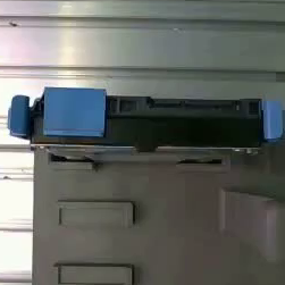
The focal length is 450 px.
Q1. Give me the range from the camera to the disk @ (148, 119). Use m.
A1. Its depth is about 0.195 m.

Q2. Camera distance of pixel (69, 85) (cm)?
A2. About 35.0 cm.

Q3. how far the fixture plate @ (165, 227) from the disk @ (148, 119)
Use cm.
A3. It comes to 16.0 cm.

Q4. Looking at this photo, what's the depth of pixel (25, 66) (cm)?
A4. Maybe 35.0 cm.

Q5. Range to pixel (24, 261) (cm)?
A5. 34.1 cm.

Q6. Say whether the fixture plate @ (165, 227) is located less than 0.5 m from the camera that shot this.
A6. yes

